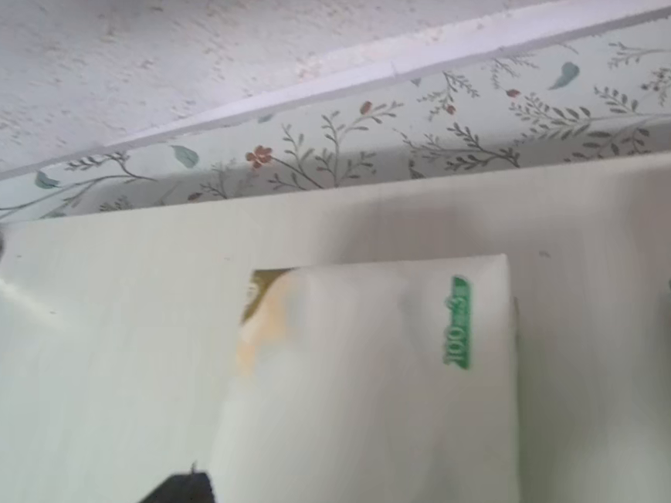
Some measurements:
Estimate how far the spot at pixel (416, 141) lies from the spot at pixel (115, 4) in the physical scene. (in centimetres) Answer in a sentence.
The segment joining the spot at pixel (115, 4) and the spot at pixel (416, 141) has a length of 21.5 centimetres.
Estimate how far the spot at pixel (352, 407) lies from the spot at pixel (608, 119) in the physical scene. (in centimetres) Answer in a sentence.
The segment joining the spot at pixel (608, 119) and the spot at pixel (352, 407) has a length of 25.6 centimetres.
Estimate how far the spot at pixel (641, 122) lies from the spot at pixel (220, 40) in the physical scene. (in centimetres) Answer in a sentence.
The segment joining the spot at pixel (220, 40) and the spot at pixel (641, 122) has a length of 29.8 centimetres.
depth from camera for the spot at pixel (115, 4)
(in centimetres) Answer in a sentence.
The spot at pixel (115, 4) appears at a camera distance of 37.2 centimetres.
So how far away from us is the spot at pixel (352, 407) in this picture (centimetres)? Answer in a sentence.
Along the camera's viewing axis, the spot at pixel (352, 407) is 14.7 centimetres out.
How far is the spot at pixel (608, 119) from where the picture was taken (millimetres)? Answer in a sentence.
The z-distance from the camera to the spot at pixel (608, 119) is 298 millimetres.
